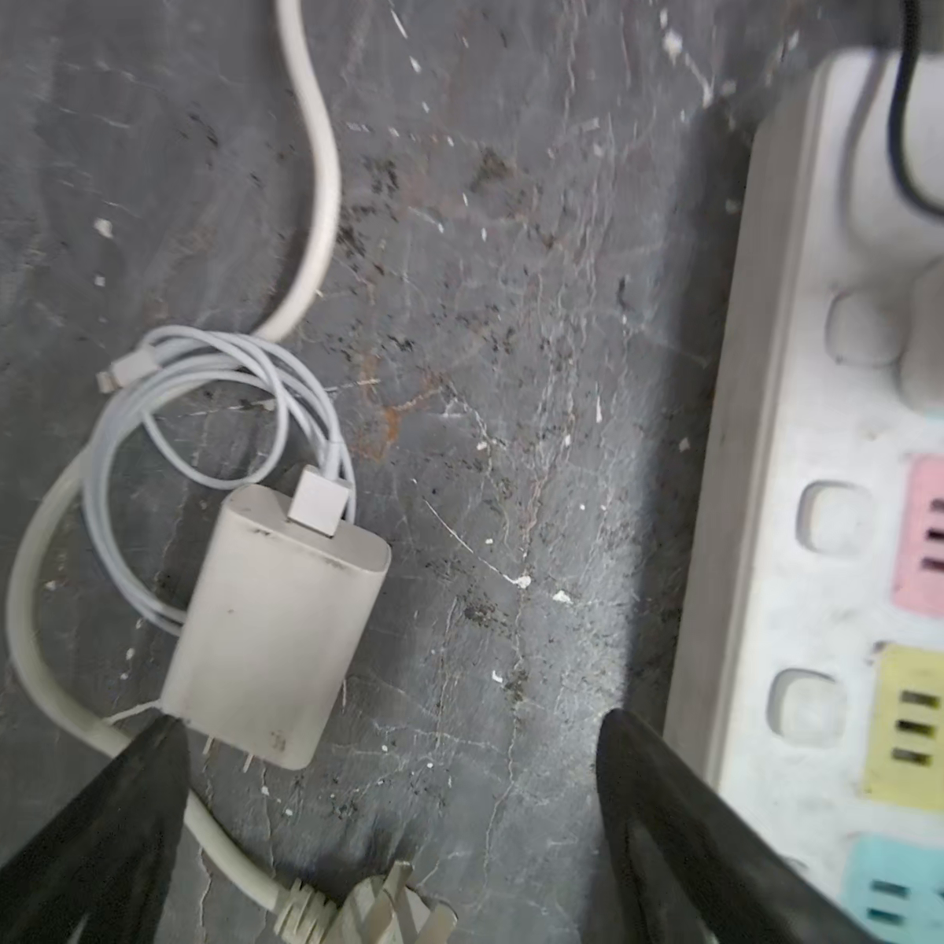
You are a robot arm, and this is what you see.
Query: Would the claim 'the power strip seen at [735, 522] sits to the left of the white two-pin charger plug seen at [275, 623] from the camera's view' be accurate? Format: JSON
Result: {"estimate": "no"}
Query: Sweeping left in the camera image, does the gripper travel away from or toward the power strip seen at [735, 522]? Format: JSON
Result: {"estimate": "away from"}
